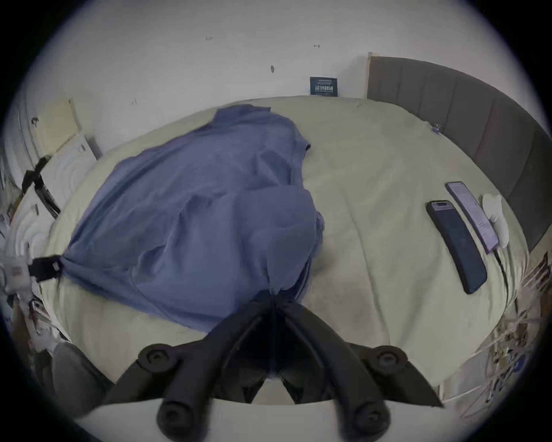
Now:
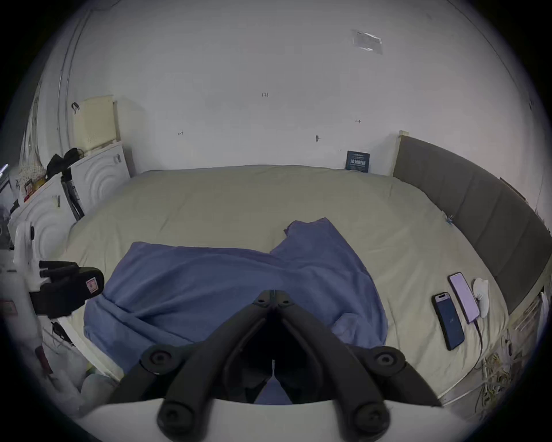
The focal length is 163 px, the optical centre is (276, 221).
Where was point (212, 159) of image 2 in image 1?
[168, 116]
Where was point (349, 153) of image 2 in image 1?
[313, 79]
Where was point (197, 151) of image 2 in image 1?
[152, 113]
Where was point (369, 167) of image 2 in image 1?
[338, 92]
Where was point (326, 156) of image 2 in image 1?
[286, 86]
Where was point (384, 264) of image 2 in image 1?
[339, 157]
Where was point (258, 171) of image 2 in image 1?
[208, 112]
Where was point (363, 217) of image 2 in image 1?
[316, 121]
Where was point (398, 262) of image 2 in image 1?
[364, 157]
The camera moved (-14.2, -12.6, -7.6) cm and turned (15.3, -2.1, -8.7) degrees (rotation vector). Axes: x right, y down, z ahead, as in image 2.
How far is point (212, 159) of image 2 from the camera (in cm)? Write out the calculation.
Match in image 1: (168, 116)
Lens distortion: too large to triangulate
Depth by eye ≈ 107.5 cm
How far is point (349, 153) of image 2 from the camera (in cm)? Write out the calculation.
Match in image 1: (313, 79)
Lens distortion: too large to triangulate
Depth by eye ≈ 98.5 cm
